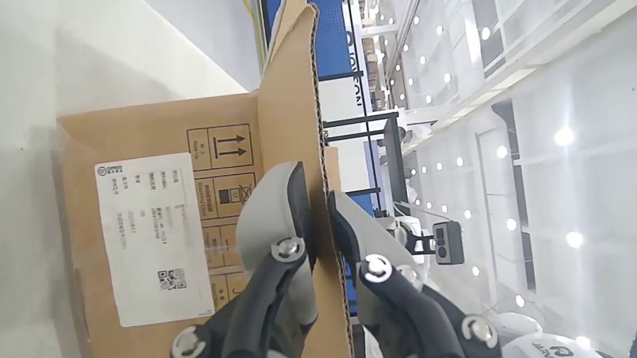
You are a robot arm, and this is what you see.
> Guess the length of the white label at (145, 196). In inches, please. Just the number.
5.1
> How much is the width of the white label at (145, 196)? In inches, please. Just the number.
3.0
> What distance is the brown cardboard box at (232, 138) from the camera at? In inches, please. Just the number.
8.7
